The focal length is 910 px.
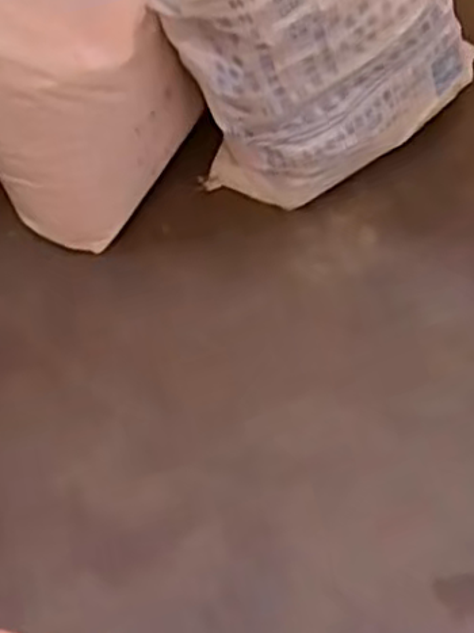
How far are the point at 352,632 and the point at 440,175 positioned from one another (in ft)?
2.147

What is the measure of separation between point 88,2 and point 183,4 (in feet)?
0.526

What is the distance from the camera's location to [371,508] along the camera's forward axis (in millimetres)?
1189

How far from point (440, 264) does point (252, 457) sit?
0.397 meters

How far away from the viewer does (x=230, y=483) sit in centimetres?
116.2

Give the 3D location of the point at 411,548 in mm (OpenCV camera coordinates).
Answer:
(211, 275, 1172)

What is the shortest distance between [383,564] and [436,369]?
271 mm

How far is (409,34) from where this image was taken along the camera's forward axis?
119.8 centimetres

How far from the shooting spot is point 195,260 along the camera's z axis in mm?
1377

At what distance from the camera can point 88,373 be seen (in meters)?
1.307

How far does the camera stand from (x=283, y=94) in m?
1.146

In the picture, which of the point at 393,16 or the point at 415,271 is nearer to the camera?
the point at 393,16

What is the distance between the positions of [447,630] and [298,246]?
54.0 cm

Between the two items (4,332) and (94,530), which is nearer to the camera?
(94,530)

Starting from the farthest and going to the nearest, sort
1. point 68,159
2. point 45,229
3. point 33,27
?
point 45,229
point 68,159
point 33,27

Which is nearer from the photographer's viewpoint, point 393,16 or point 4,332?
point 393,16

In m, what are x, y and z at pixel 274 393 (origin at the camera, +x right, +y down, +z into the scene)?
(0.051, 0.103, 1.298)

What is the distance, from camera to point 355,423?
1273 millimetres

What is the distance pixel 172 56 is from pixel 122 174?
0.186m

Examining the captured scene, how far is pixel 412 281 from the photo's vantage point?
4.362ft

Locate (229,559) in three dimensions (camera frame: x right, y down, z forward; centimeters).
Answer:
(-0.9, 27.5, 111.7)

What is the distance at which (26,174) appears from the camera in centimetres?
124.8

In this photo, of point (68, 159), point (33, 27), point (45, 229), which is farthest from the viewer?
point (45, 229)
